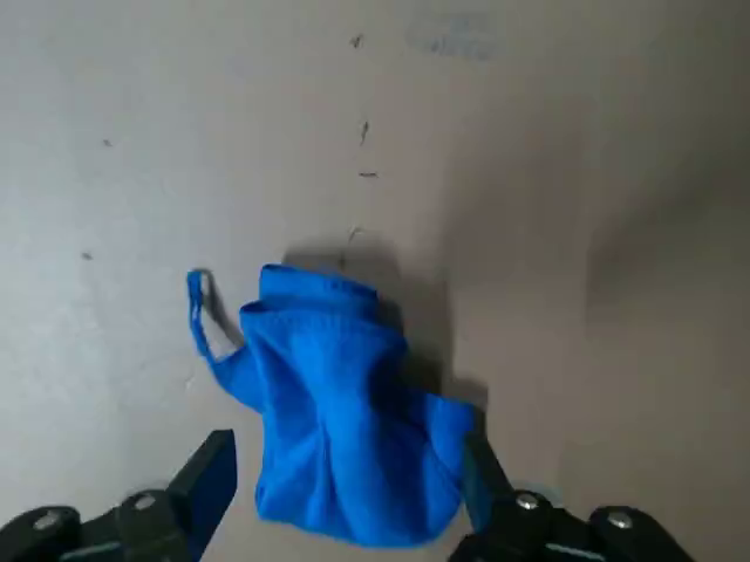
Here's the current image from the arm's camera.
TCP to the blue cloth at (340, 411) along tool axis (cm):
4.6
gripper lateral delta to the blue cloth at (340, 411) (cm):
left: 0.8
